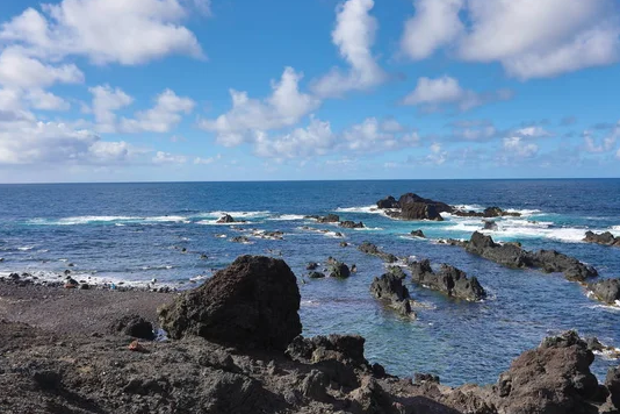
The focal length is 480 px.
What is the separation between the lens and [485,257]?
179 feet

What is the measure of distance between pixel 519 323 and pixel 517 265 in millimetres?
20079

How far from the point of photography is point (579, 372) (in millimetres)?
15743

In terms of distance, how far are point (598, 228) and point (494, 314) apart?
2119 inches

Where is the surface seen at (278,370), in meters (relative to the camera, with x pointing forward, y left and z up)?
(14.80, 0.99, -5.06)

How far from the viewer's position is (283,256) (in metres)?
57.1

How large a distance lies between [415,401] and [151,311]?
78.9 feet

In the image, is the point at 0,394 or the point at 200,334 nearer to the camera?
the point at 0,394

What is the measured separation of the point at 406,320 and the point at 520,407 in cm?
1736

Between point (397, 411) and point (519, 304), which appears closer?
point (397, 411)

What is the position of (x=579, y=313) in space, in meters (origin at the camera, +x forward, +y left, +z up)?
(33.07, -18.98, -7.48)

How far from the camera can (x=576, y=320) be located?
103 ft

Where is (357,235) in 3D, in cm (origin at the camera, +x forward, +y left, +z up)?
(7418, -731, -445)

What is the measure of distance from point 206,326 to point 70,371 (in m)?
4.95

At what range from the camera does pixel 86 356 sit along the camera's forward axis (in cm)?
1367

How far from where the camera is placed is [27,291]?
3934 cm

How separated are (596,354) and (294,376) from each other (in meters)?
19.9

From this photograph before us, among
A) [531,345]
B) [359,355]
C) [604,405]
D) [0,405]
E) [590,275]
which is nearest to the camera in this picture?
[0,405]

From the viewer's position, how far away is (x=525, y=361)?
17.1 m

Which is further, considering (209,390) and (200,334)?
(200,334)

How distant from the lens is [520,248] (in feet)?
180

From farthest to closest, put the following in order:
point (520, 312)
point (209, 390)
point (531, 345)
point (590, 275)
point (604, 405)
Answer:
point (590, 275), point (520, 312), point (531, 345), point (604, 405), point (209, 390)

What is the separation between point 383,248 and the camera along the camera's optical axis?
6181cm
